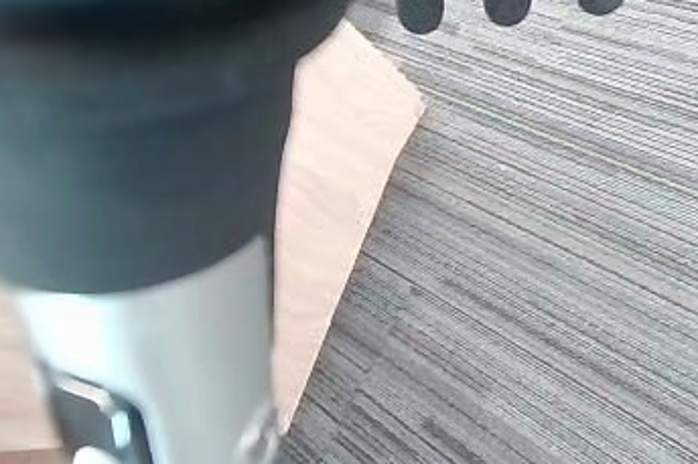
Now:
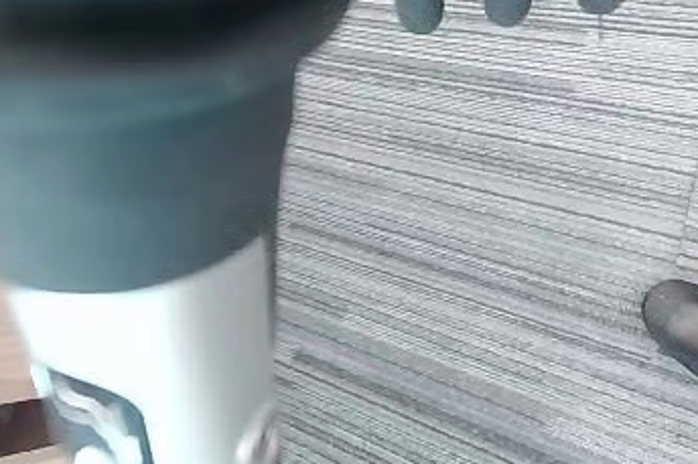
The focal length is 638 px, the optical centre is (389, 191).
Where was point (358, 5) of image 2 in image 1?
[558, 70]
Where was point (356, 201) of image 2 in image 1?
[517, 277]
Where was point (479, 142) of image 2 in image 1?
[681, 249]
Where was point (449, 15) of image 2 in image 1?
[666, 105]
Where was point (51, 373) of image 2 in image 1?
on the gripper
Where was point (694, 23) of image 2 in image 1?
out of view
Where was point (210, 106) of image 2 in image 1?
on the gripper
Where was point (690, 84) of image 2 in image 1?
out of view
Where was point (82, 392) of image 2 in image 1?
on the gripper
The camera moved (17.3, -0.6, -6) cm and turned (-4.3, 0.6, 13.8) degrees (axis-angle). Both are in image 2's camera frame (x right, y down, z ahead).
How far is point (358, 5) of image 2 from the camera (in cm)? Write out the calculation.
In image 1: (558, 70)
Lens distortion: small
Corrected for the turn = (558, 70) rotated by (4.3, -0.6, -13.8) degrees = (514, -17)
Shift in x = 514 - 358 = 156 px
Pixels from centre = 514 - 389 = 125 px
Depth = (focal length × move right - pixels from centre × move ahead) / shift = (638 × 17.3 - 125 × (-6)) / 156 = (11037.4 - (-750)) / 156 = 11787.4 / 156 = 75.6 cm
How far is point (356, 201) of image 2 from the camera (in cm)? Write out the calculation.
In image 1: (517, 277)
Lens distortion: small
Corrected for the turn = (517, 277) rotated by (4.3, -0.6, -13.8) degrees = (520, 197)
Shift in x = 520 - 356 = 164 px
Pixels from centre = 520 - 389 = 131 px
Depth = (focal length × move right - pixels from centre × move ahead) / shift = (638 × 17.3 - 131 × (-6)) / 164 = (11037.4 - (-786)) / 164 = 11823.4 / 164 = 72.1 cm
